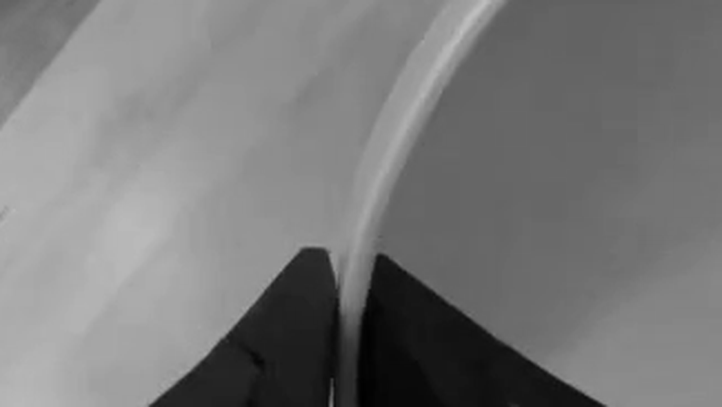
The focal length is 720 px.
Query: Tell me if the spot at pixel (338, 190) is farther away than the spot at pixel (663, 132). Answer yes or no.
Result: Yes
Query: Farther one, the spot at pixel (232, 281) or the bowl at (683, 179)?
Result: spot at pixel (232, 281)
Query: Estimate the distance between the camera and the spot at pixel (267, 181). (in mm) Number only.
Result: 161
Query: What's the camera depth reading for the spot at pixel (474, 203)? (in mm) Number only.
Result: 109
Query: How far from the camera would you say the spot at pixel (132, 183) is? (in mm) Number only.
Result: 157
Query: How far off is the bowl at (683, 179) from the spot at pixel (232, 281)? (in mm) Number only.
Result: 97
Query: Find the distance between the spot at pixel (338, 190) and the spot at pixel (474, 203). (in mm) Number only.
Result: 60
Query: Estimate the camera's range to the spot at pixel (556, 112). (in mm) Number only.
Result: 111
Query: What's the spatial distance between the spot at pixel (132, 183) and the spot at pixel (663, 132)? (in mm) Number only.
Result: 107
